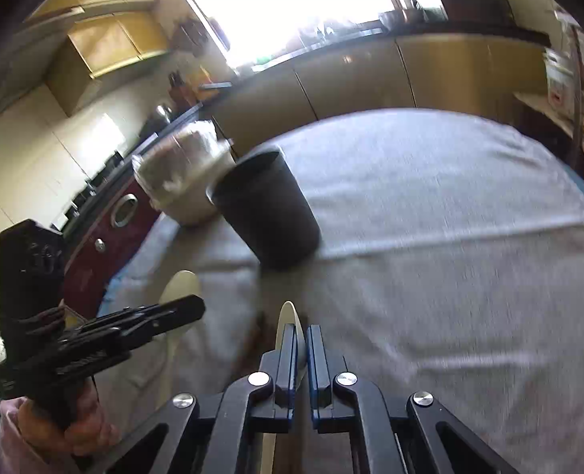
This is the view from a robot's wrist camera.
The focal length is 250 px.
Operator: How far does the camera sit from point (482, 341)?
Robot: 0.124m.
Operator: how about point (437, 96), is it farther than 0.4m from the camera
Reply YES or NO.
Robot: YES
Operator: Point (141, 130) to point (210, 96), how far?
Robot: 0.504m or so.
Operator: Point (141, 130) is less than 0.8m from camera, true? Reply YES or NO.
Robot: NO
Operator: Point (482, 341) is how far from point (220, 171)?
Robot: Looks like 0.410m.
